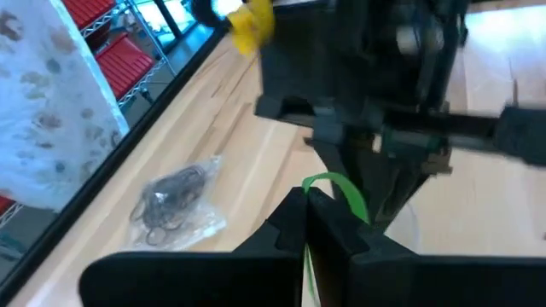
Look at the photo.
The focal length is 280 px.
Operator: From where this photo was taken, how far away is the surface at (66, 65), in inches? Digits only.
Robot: 46.9
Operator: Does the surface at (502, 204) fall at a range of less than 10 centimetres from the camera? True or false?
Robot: False
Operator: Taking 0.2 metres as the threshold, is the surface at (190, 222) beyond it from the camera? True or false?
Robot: True
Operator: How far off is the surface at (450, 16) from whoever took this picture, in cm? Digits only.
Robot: 13.8
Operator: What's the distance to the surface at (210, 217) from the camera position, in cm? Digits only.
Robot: 35.0
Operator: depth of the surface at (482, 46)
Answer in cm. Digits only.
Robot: 43.2
